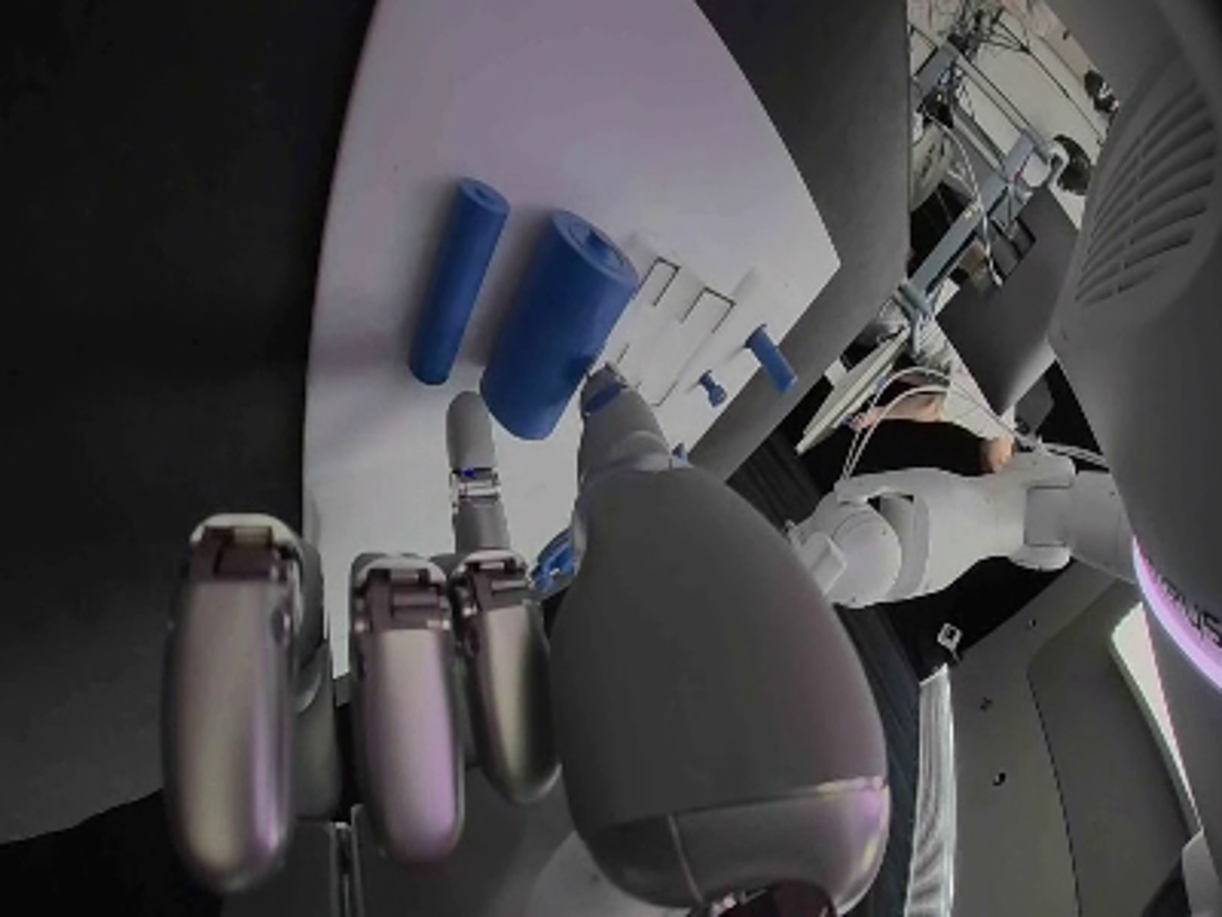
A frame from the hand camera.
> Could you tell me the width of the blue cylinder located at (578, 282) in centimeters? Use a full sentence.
Measured across, the blue cylinder located at (578, 282) comes to 3.0cm.
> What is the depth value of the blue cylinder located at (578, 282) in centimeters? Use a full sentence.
In camera coordinates, the blue cylinder located at (578, 282) has a depth of 11.5cm.
